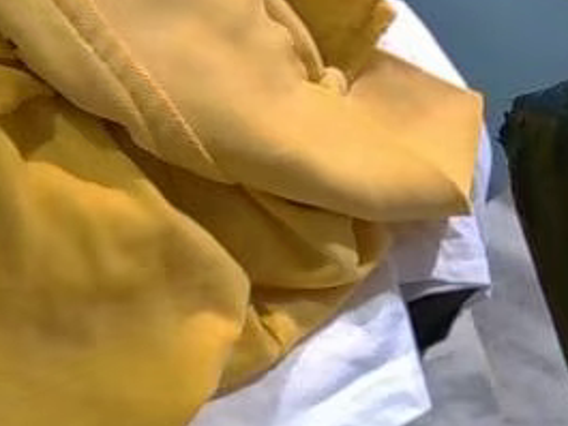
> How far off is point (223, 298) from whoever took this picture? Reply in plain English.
Point (223, 298) has a depth from the camera of 23.9 centimeters.
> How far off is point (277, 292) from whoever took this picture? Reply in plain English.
Point (277, 292) has a depth from the camera of 27.2 centimeters.
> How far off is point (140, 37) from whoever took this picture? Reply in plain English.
Point (140, 37) has a depth from the camera of 22.6 centimeters.
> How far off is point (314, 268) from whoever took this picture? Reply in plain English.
Point (314, 268) has a depth from the camera of 26.8 centimeters.
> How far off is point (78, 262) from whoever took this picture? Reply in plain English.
Point (78, 262) has a depth from the camera of 21.7 centimeters.
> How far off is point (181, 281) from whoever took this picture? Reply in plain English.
Point (181, 281) has a depth from the camera of 23.2 centimeters.
